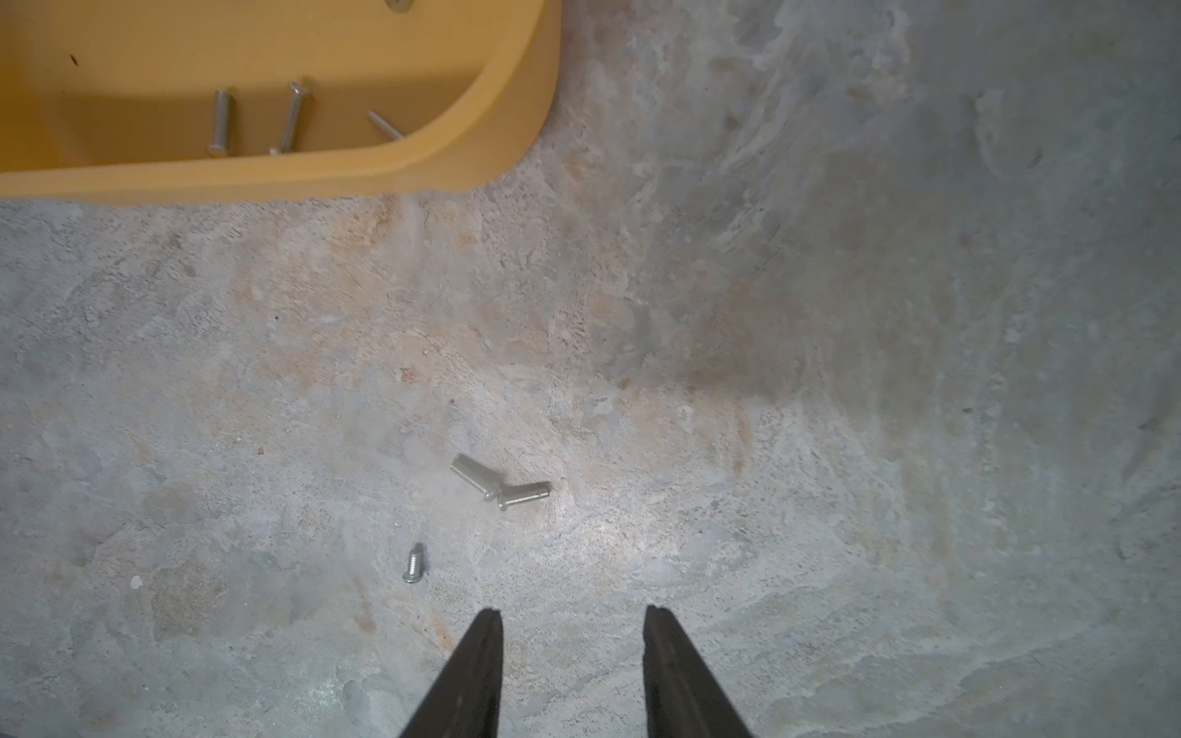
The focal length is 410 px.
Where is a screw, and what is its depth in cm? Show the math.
Position in the image: (526, 493)
Endpoints: (497, 501), (549, 485)
Apparent size = √((549 − 497)² + (501 − 485)²) = 54 px
Real size ≈ 2.4 cm
Distance from the camera = focal length × real size ÷ apparent size = 410 × 2.4 ÷ 54 = 18.2 cm
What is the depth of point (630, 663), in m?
0.19
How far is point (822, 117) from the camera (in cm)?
14.2
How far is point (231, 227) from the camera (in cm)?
18.4
